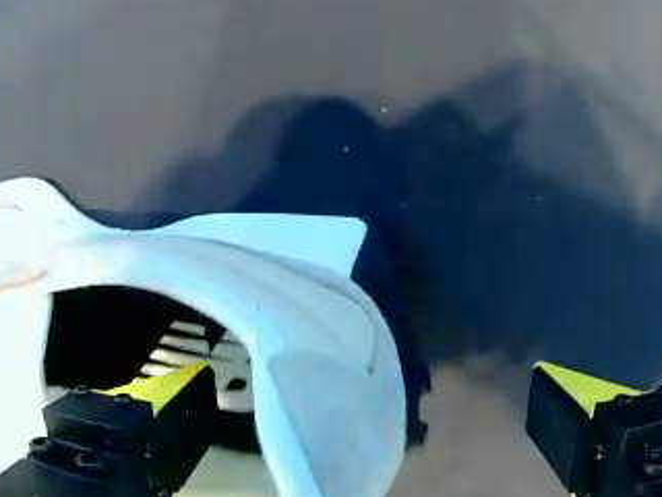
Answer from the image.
Taking depth into account, what's the distance between the spot at (559, 123) and the spot at (73, 137), in millimeters? 221 millimetres
Say the depth of the spot at (406, 63). [millimeters] 164 millimetres
Distance, the spot at (228, 168) to the spot at (569, 220), in millimeters? 147 millimetres
the depth at the spot at (73, 137), in millimeters? 176 millimetres
Estimate how far the spot at (406, 63) lies from the spot at (282, 75) in the physical scene. [millimeters] 51 millimetres
